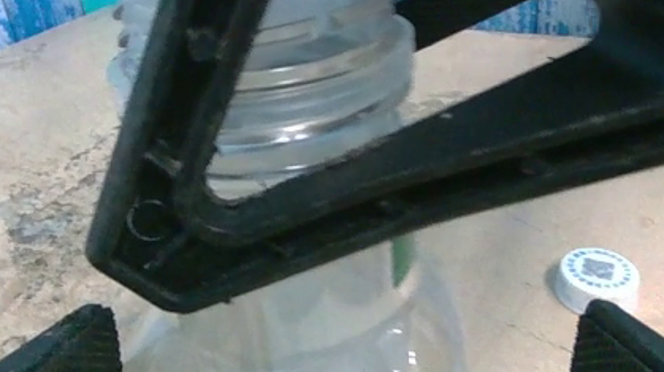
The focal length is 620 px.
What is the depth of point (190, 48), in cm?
5.7
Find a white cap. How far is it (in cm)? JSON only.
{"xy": [590, 273], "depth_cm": 24.2}
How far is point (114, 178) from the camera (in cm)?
6.5
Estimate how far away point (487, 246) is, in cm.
28.1
